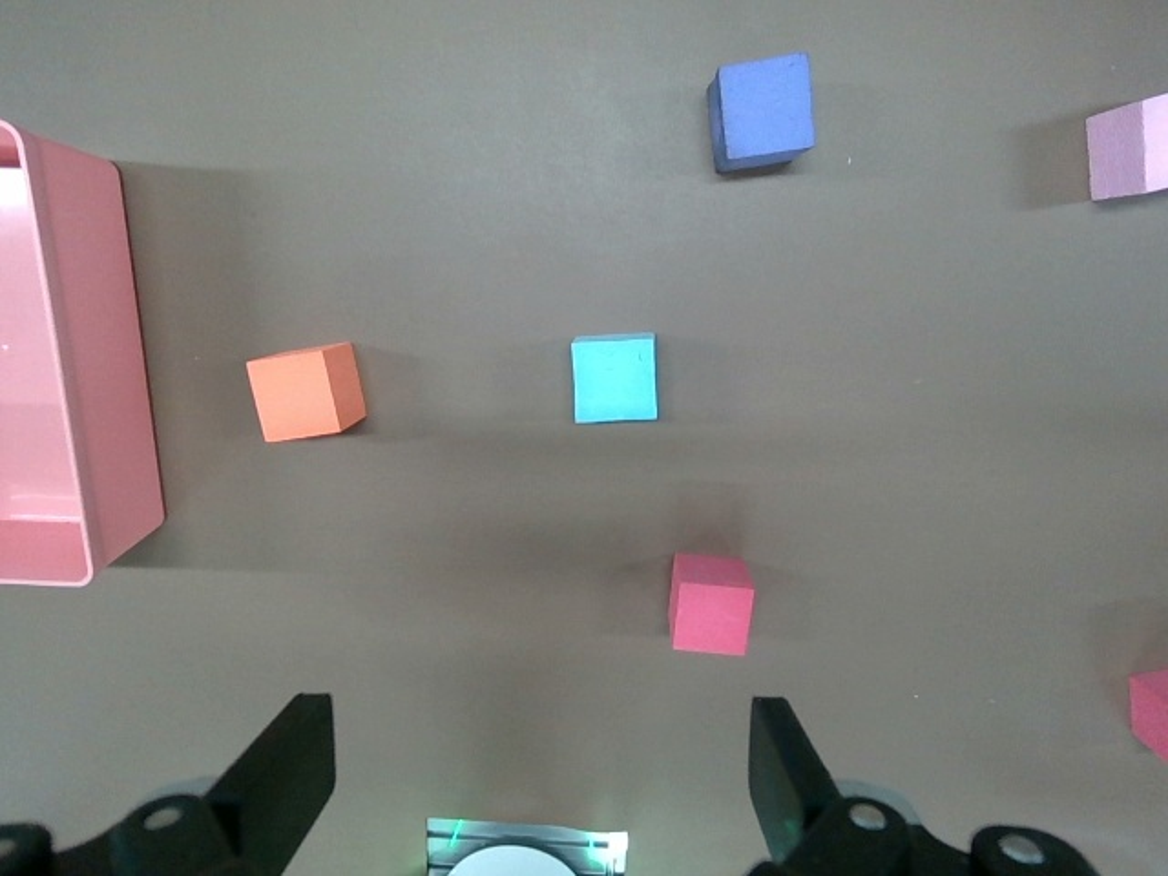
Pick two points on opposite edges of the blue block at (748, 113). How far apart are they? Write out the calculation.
True span ~ 6.5 cm
Opposite edges: (711, 118), (811, 107)
Span in the image = sqrt((811 - 711)**2 + (118 - 107)**2) = 101 px
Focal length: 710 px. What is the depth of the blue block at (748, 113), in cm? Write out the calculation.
Distance from the camera = focal length * true span / span in the image = 710 * 6.5 / 101 = 45.7 cm
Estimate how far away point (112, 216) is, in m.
0.535
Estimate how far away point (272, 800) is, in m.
0.121
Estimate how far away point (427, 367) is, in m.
0.577
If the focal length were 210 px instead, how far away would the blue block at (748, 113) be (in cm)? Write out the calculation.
Distance from the camera = focal length * true span / span in the image = 210 * 6.5 / 101 = 13.5 cm
